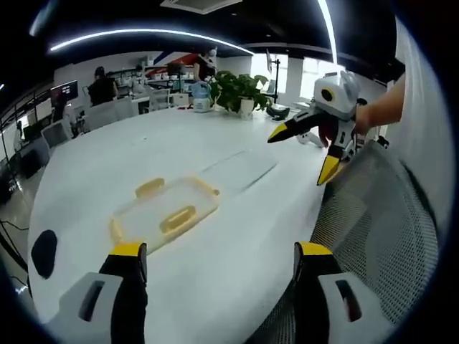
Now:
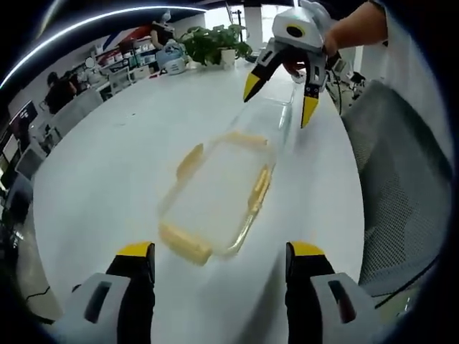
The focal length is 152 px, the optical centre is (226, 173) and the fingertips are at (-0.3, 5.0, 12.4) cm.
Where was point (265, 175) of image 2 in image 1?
[185, 213]
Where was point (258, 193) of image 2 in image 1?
[173, 224]
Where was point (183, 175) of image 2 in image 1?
[142, 196]
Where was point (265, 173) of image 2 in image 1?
[185, 212]
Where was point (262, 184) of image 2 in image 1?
[179, 219]
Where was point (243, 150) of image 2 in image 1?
[196, 193]
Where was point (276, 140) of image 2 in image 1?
[230, 193]
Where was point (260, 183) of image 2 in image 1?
[176, 218]
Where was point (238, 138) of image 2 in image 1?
[197, 183]
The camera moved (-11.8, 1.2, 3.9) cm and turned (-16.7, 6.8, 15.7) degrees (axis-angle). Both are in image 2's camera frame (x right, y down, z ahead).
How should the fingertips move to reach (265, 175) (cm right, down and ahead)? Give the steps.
Same point in image 1: (185, 213)
Lens distortion: small
With the camera's turn undone = (185, 213) rotated by (16.7, -6.8, -15.7) degrees = (174, 181)
Shift in x = 174 - 265 = -91 px
Pixels from centre = 174 - 226 = -52 px
Depth = (focal length * move right - pixels from centre * move ahead) / shift = (152 * (-11.8) - (-52) * 3.9) / (-91) = (-1793.6 - (-202.8)) / (-91) = -1590.8 / (-91) = 17.5 cm
Right of the camera = (x - centre x) * depth / focal length = (265 - 226) * 17.5 / 152 = 4.5 cm
Down from the camera = (y - centre y) * depth / focal length = (175 - 173) * 17.5 / 152 = 0.2 cm
From the fingertips = (right, down, depth) - fingertips = (4.5, 0.2, 17.5) - (-0.3, 5.0, 12.4) = (4.8, -4.8, 5.1) cm
If I closed now, would that point be between the fingertips? no
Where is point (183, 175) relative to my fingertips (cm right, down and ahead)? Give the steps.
Same point in image 1: (142, 196)
Lens distortion: too large to triangulate
Depth by eye ~ 19.8 cm
Right of the camera = (x - centre x) * depth / focal length = (183 - 226) * 19.8 / 152 = -5.6 cm
Down from the camera = (y - centre y) * depth / focal length = (175 - 173) * 19.8 / 152 = 0.3 cm
From the fingertips = (right, down, depth) - fingertips = (-5.6, 0.3, 19.8) - (-0.3, 5.0, 12.4) = (-5.3, -4.7, 7.4) cm
If I closed now, would that point be between the fingertips? no
